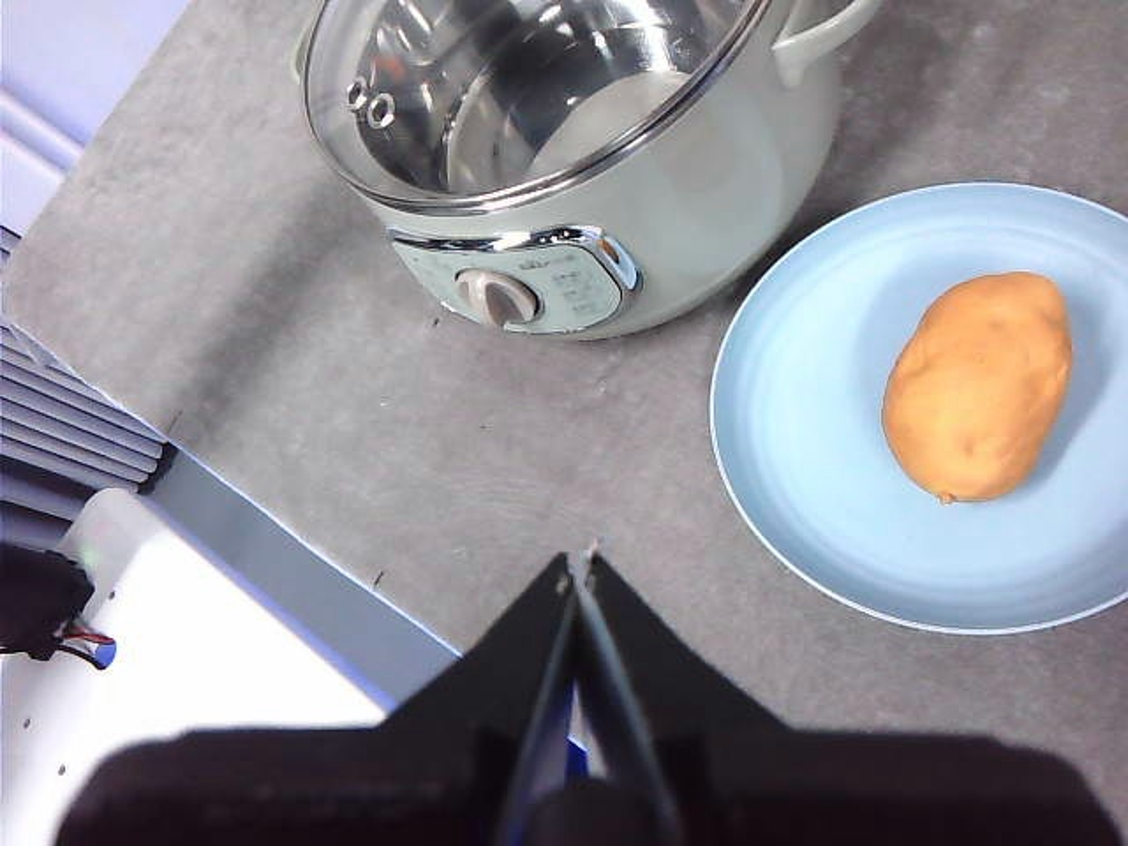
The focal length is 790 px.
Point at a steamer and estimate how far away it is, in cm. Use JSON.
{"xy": [600, 196], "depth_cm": 31.8}
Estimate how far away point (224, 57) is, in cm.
70.0
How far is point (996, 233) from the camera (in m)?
0.364
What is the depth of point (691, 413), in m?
0.402
